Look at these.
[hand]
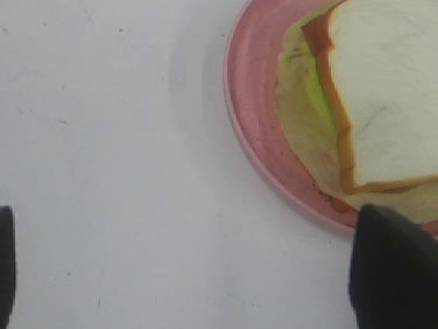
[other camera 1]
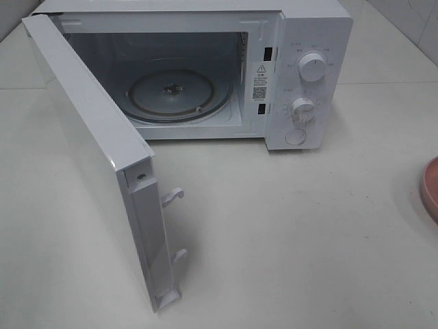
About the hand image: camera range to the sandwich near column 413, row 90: 37.1 cm
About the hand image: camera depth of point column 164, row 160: 38.7 cm
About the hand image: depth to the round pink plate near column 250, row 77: 40.1 cm
